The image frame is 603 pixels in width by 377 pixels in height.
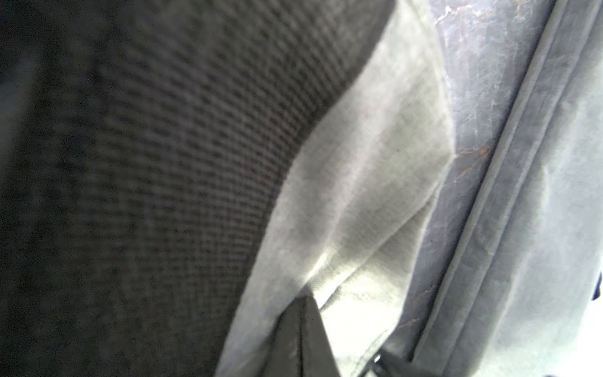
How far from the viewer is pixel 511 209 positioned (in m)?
0.153

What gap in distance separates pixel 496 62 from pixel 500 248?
0.368ft

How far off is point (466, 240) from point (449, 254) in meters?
0.015

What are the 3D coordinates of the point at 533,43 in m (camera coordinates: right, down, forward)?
(0.163, -0.096, 0.166)

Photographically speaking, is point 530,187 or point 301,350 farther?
point 530,187

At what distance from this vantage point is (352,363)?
125 millimetres

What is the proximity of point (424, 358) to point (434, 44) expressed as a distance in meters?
0.193

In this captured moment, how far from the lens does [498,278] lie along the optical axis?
0.155 m

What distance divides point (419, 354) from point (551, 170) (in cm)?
14.5

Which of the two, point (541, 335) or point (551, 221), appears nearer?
point (551, 221)

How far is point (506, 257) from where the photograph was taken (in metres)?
0.153

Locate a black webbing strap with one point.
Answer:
(177,158)

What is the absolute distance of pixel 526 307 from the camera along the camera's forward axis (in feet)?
0.563

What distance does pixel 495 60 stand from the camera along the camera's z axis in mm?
149

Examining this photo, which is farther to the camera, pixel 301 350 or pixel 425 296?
pixel 425 296

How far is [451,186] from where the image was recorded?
6.13 inches

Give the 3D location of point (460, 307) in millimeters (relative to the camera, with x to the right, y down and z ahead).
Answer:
(108, 76, 163)

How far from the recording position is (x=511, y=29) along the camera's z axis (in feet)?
0.493
